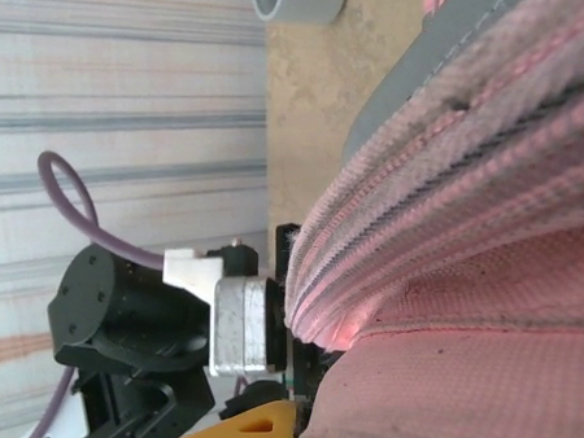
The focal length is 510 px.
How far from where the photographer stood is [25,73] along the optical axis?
25.10 inches

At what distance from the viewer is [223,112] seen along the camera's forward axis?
0.754 meters

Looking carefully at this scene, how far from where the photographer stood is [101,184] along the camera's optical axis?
0.708 metres

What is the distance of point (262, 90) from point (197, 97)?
3.91 inches

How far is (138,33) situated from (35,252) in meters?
0.321

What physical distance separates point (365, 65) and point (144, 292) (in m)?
0.333

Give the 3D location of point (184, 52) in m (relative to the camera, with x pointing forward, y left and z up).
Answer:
(0.710, 0.146, 0.228)

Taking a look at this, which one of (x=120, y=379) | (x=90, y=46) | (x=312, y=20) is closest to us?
(x=120, y=379)

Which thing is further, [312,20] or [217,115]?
[217,115]

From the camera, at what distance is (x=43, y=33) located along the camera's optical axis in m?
0.635

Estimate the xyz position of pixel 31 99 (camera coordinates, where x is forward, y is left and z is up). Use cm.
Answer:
(64.7, 32.1, 14.8)

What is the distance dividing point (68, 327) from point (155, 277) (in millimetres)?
50

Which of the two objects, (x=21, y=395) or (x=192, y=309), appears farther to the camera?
(x=21, y=395)

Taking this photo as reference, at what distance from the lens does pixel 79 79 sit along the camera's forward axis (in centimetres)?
66.5

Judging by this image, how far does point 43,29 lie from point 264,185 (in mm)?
359

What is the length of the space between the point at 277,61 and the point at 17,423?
0.634m

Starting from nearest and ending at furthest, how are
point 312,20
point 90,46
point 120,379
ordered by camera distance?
point 120,379, point 312,20, point 90,46

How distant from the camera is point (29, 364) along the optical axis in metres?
0.728

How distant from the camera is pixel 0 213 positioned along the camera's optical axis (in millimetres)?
665

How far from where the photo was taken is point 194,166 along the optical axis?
29.78 inches

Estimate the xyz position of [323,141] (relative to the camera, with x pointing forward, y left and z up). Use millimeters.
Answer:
(583, -37, 88)

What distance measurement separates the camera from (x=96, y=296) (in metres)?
0.258

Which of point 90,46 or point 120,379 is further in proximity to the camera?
point 90,46
